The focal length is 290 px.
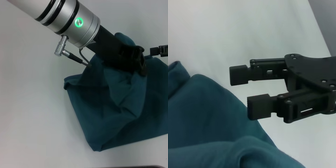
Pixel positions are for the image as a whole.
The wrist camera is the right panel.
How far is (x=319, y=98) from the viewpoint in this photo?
0.235m

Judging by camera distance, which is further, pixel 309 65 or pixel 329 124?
pixel 329 124

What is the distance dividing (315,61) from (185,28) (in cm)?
16.1

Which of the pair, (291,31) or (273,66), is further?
(291,31)

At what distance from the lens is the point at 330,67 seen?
271mm

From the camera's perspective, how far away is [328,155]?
515 millimetres

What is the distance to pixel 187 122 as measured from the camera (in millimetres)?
294

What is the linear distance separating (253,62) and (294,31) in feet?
0.904

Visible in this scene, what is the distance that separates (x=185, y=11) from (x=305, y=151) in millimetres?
283

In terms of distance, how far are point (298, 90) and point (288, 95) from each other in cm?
1.5

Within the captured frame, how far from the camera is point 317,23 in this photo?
648 mm

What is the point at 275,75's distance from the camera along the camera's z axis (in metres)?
0.301

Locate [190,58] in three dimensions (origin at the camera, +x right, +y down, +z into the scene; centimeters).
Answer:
(-7.3, -3.0, 34.0)

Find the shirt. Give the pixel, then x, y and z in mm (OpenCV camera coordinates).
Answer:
(197, 130), at (-57, 49, 302)

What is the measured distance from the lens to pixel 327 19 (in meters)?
0.638

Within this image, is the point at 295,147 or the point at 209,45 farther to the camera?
the point at 295,147

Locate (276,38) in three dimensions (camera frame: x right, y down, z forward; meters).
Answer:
(0.041, -0.078, 0.493)

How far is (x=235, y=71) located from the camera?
0.289 m
